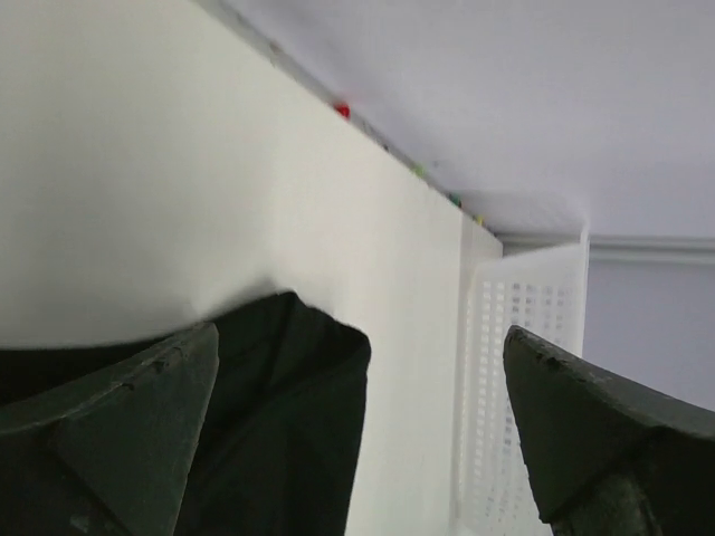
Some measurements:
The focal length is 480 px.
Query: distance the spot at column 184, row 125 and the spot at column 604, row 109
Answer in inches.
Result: About 8.1 inches.
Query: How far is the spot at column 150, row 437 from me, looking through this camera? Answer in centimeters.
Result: It's 10.2 centimeters away.
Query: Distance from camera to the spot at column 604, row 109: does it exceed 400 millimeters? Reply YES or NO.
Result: NO
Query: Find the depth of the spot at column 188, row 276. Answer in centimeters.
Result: Depth: 14.8 centimeters.
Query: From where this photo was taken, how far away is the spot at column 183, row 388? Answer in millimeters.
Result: 120 millimeters from the camera.
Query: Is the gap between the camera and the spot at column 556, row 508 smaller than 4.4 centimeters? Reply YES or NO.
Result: NO
